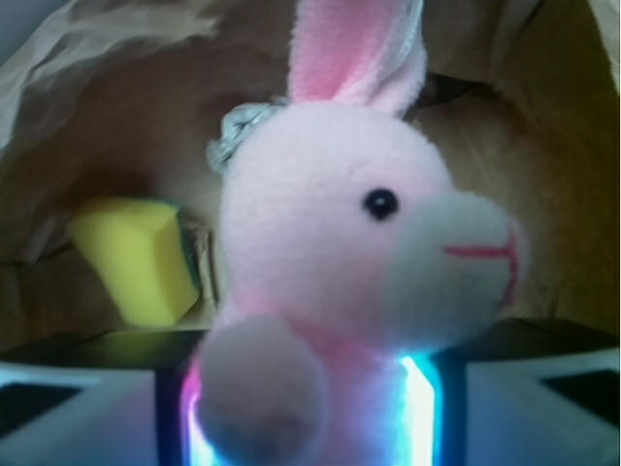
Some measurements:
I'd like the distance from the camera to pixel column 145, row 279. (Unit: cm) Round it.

Depth: 13cm.

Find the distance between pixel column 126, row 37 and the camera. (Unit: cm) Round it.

8cm or so.

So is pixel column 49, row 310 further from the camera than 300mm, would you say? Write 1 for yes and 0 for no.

0

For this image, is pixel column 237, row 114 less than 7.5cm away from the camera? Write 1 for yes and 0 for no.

0

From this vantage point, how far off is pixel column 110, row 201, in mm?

About 136mm from the camera.

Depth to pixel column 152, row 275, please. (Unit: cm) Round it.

Looks like 13cm.

